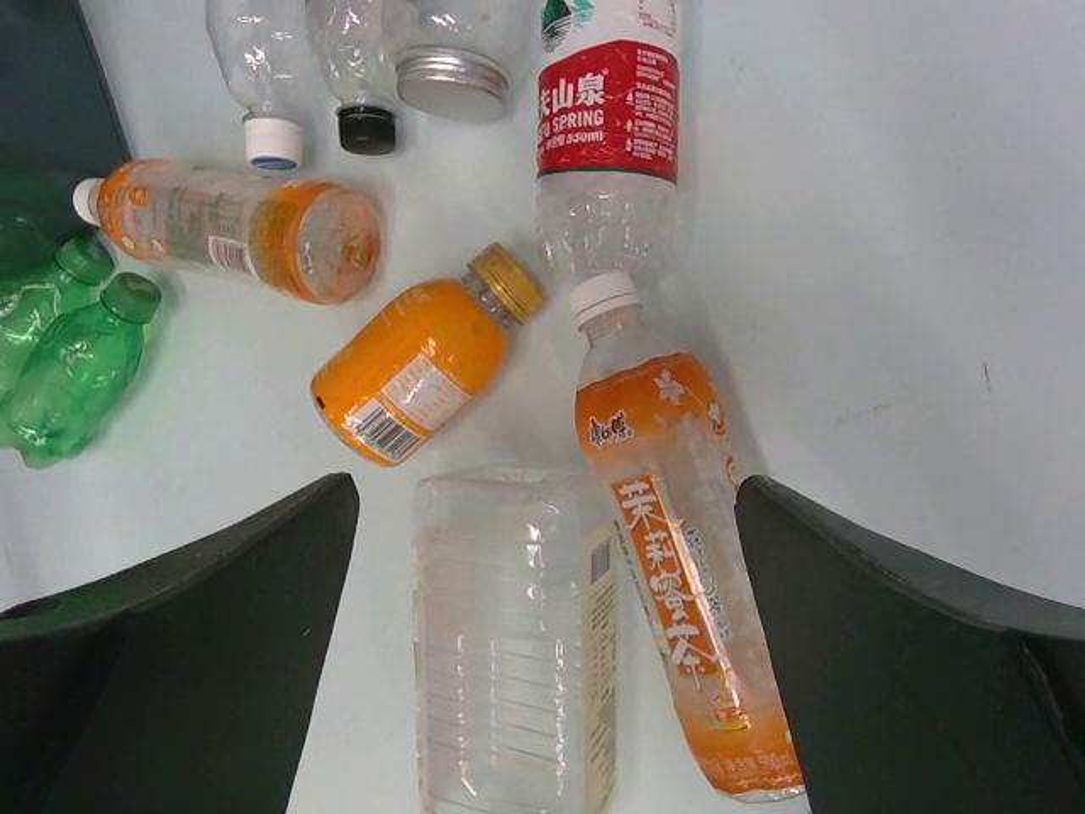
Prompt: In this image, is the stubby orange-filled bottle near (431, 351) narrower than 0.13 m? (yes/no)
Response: yes

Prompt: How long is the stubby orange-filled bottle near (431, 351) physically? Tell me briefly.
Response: Roughly 0.115 m at its longest.

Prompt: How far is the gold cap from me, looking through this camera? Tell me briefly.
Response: About 0.312 m.

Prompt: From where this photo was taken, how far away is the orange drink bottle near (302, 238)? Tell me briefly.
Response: Close to 0.330 m.

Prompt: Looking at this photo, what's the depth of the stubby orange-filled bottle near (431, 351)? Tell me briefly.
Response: Roughly 0.304 m.

